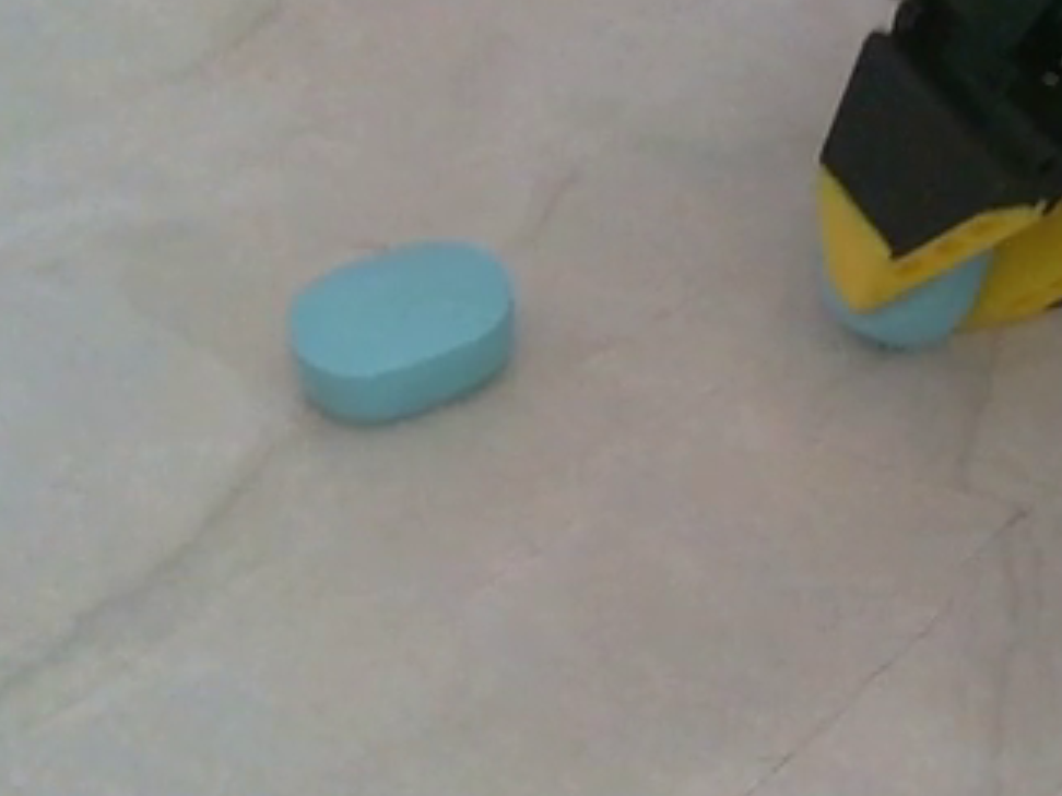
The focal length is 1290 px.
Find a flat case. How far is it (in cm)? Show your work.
Position in the image: (401, 332)
Edges: (297, 361), (512, 303)
Span in pixels = sqrt((512 - 297)^2 + (361 - 303)^2) = 223 px
Real span ≈ 5.6 cm
Depth = focal length * real span / span in pixels = 1290 * 5.6 / 223 = 32.4 cm
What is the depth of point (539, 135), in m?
0.418
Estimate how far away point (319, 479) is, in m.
0.330
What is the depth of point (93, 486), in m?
0.322
